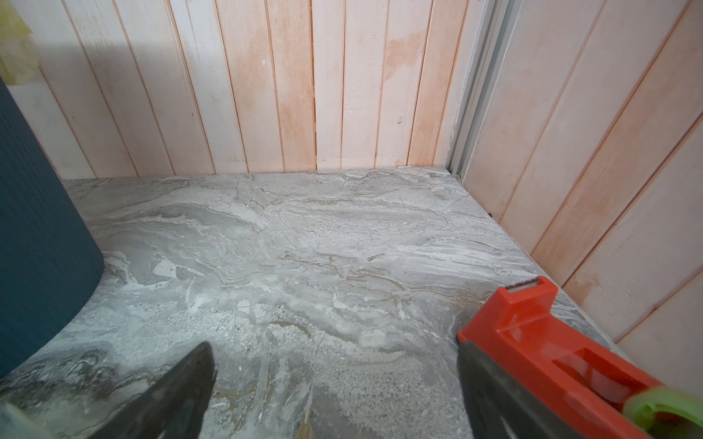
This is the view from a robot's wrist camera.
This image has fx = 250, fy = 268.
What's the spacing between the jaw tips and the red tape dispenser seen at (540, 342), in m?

I estimate 0.152 m.

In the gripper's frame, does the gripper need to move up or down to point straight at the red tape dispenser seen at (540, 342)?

Move down.

